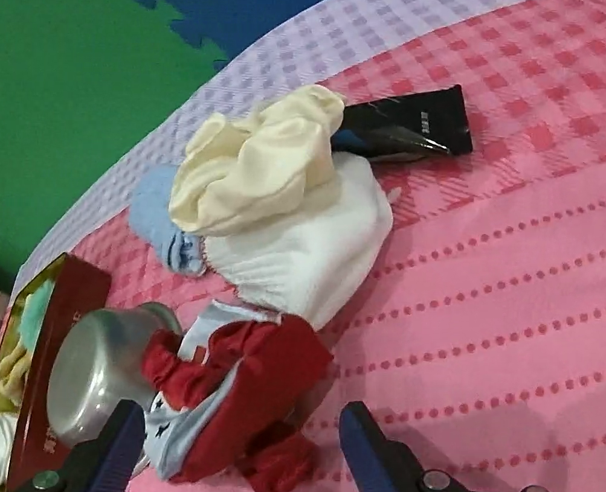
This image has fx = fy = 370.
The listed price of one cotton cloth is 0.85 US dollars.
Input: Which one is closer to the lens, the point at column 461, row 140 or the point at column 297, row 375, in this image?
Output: the point at column 297, row 375
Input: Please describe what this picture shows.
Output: The picture shows several pieces of crumpled fabric, a black tube-like package, a shiny metallic container and an open box on a pink patterned cloth surface, with dark gripper fingers at the lower edge.
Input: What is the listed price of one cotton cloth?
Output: 0.85 US dollars
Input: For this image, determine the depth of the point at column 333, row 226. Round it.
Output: about 5 in
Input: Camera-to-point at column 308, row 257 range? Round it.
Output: about 5 in
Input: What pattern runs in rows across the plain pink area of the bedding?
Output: Rows of small red dots
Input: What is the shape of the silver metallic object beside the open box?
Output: The silver metallic object has a rounded shape.
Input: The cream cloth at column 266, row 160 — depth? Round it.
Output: about 5 in
